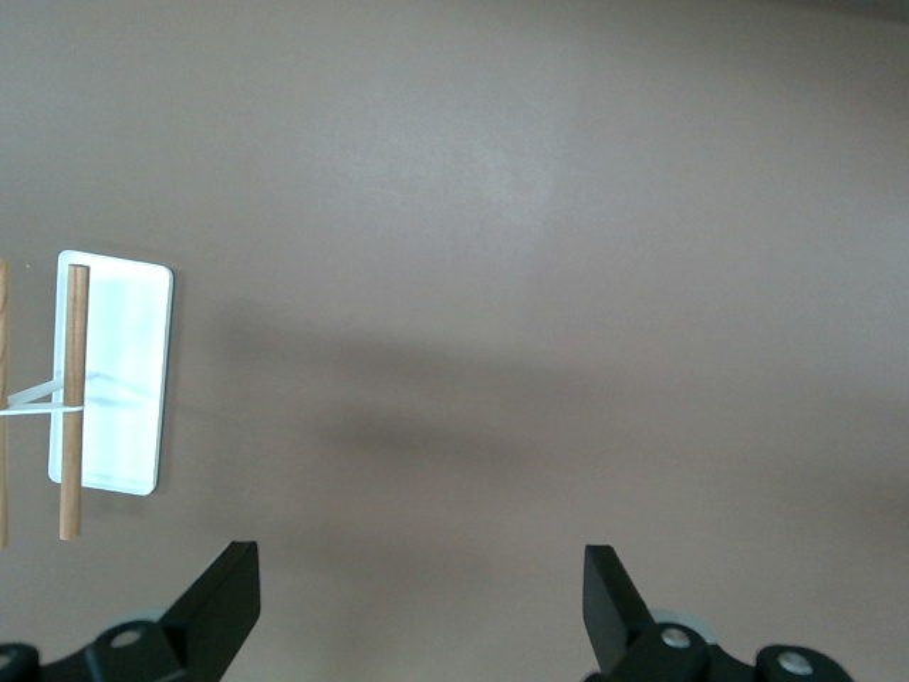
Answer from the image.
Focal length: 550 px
(1) How much left-right adjustment before the fingers are lined up with the rod seen at (74, 402)? In cm, please. Answer in JSON. Positive means left.
Solution: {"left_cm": 30.6}
(2) What forward advance puts the fingertips level with the rod seen at (74, 402)? In cm, please. Answer in JSON.
Solution: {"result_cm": 28.4}
